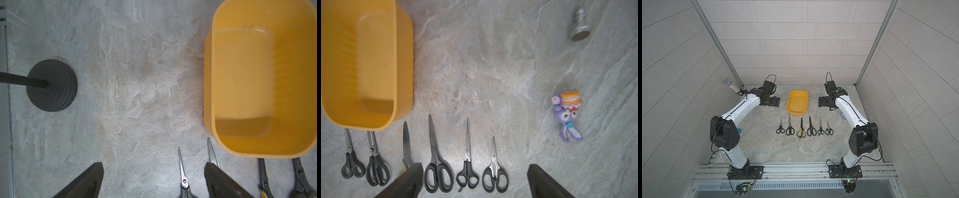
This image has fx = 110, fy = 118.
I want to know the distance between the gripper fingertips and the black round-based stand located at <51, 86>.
Approximately 27.3 cm
